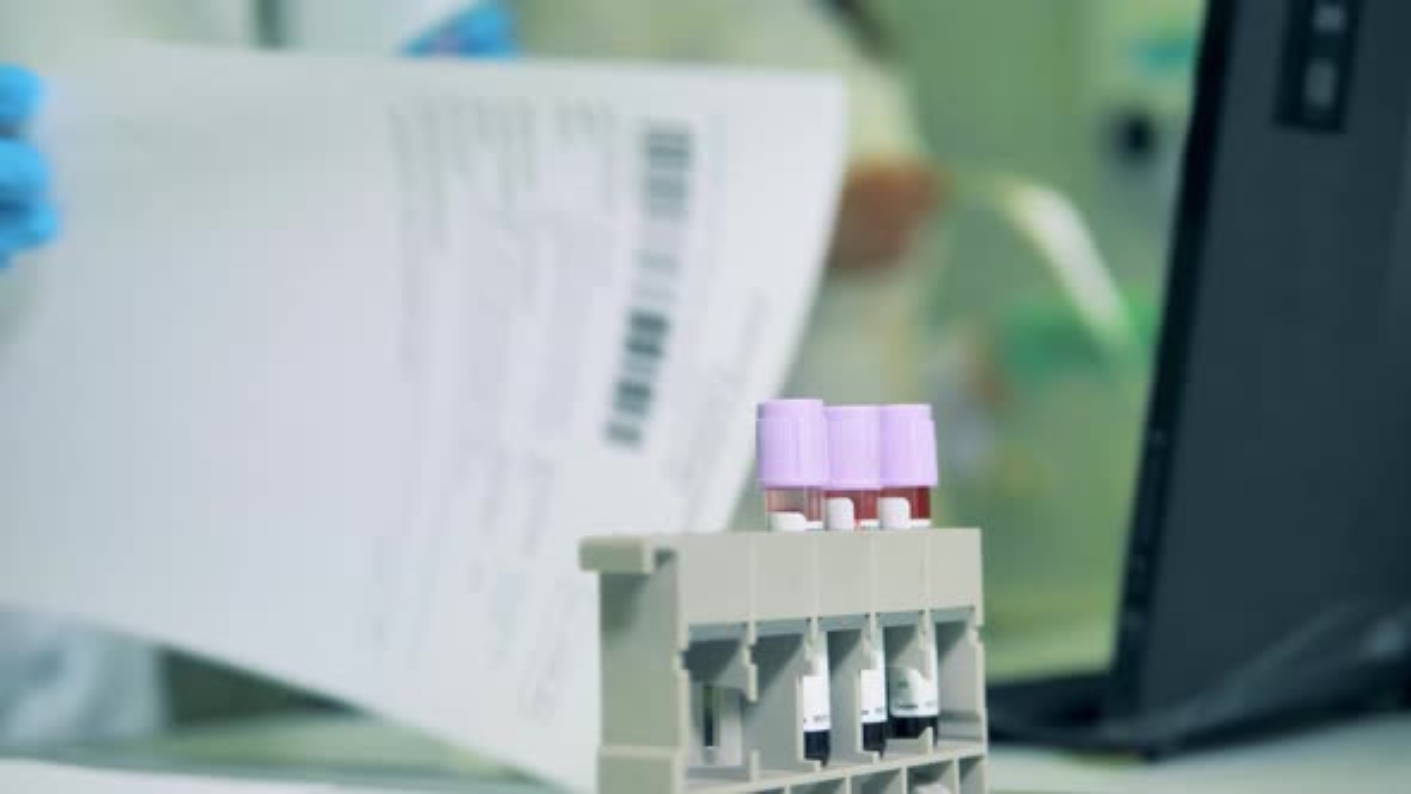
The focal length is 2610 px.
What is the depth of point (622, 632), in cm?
52.6
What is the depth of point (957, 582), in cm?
57.7
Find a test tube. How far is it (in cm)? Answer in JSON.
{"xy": [799, 510], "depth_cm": 56.8}
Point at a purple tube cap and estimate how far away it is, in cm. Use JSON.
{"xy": [792, 443], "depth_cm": 56.2}
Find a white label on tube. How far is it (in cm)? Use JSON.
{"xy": [874, 680], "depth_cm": 55.9}
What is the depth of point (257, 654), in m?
0.78
